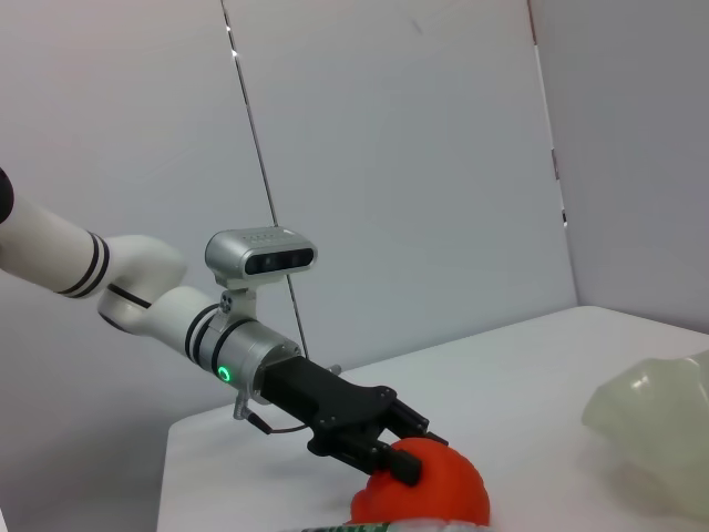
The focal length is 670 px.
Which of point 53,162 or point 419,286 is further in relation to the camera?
point 419,286

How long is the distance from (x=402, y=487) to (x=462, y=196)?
1.808ft

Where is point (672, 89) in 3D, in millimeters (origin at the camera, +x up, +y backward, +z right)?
(189, -716, 329)

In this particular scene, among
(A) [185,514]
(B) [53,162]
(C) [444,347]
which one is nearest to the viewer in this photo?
(A) [185,514]

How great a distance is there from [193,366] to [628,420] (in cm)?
53.4

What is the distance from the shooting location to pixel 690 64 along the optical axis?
0.684 m

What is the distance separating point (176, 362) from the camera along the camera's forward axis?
0.838 meters

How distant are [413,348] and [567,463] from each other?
412 mm

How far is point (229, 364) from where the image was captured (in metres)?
0.535

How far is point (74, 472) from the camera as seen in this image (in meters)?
0.820

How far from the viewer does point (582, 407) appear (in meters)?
0.633

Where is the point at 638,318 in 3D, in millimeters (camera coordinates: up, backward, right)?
(-66, -869, 356)

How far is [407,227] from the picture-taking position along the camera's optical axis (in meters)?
0.906

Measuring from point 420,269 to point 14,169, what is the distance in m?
0.509

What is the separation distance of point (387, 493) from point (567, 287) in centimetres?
62.3

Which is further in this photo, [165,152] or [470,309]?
[470,309]

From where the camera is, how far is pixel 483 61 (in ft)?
2.969

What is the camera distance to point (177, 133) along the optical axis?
804 mm

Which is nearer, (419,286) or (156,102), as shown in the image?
(156,102)

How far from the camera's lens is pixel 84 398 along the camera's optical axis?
812 millimetres

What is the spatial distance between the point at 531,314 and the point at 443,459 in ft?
1.851

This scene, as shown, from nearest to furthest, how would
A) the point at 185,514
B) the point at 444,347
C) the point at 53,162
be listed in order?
1. the point at 185,514
2. the point at 53,162
3. the point at 444,347

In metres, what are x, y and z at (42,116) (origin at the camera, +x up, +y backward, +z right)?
(0.170, -0.762, -0.359)
